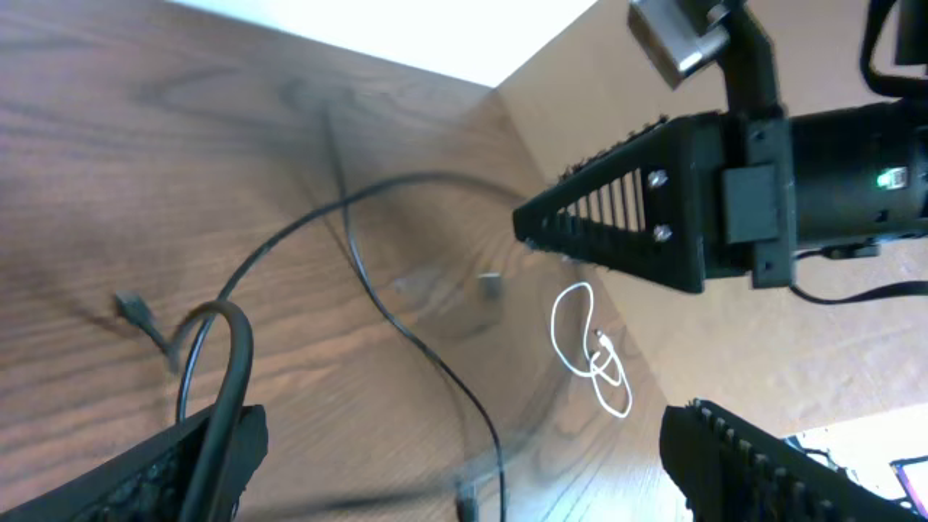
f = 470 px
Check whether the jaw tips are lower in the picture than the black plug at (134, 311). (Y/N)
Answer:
Y
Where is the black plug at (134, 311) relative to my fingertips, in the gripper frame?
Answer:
left 19.8 centimetres, then down 7.6 centimetres, then forward 16.5 centimetres
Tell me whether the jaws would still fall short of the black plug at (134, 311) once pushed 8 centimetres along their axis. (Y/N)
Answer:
Y
